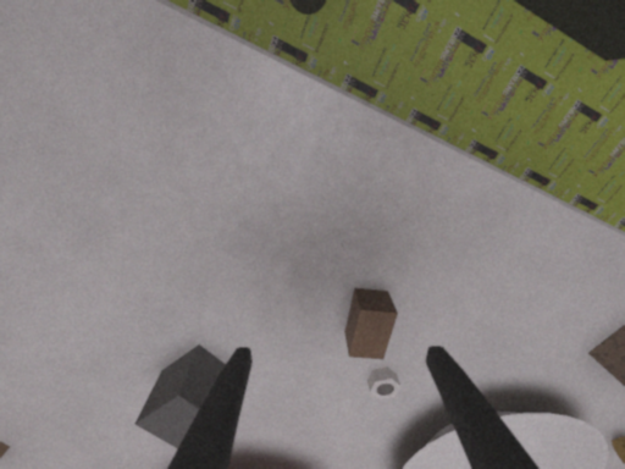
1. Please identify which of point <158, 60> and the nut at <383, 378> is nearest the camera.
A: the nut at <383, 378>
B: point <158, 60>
B
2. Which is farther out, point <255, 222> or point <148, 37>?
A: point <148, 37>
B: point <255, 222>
B
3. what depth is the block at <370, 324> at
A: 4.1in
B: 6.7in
B
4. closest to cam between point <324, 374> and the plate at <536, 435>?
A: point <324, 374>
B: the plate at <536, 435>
A
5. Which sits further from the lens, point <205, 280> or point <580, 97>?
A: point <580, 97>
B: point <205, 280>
A
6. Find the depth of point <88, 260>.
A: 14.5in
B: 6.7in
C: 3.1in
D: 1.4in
B
